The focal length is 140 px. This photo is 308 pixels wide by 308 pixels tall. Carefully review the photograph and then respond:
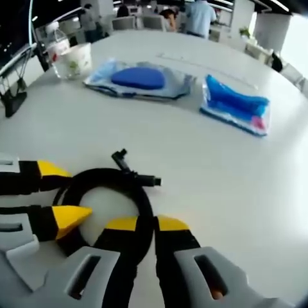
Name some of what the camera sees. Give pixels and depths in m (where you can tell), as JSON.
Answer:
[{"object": "white round table", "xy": [241, 173], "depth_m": 0.148}, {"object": "coiled black cable", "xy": [103, 183]}, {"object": "printed paper cup", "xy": [74, 64], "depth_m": 0.219}]

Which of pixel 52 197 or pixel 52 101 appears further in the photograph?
pixel 52 101

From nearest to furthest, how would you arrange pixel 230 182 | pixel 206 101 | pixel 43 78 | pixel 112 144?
pixel 230 182
pixel 112 144
pixel 206 101
pixel 43 78

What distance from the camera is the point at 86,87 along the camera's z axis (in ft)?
0.775

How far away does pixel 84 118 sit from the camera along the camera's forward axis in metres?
0.187

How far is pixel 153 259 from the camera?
103mm

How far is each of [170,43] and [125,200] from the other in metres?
0.598

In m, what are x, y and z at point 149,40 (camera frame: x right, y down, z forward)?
(-0.010, -0.502, 0.446)

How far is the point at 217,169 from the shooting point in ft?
0.494

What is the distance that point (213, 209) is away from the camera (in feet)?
0.415

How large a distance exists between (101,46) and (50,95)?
390 mm

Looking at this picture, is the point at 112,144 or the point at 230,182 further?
the point at 112,144

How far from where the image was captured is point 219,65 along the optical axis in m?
0.320

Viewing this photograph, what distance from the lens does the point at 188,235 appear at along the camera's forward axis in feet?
0.235

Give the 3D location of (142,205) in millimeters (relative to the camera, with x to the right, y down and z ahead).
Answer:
(-10, 50, 125)

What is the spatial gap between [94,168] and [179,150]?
0.333 feet

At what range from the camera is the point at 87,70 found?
0.834 ft

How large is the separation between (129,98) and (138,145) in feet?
0.317
